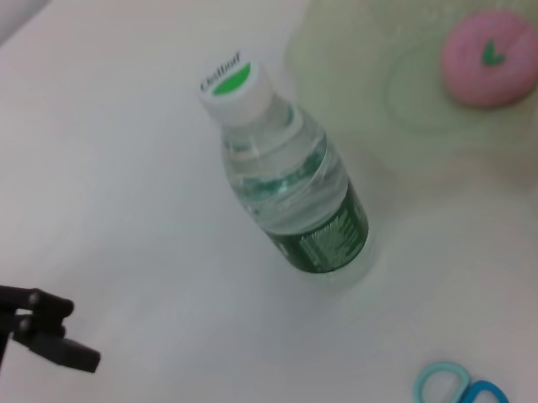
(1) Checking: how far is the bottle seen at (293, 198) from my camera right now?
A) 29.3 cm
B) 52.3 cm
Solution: A) 29.3 cm
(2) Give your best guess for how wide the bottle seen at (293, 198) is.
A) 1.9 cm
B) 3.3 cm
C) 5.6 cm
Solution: C) 5.6 cm
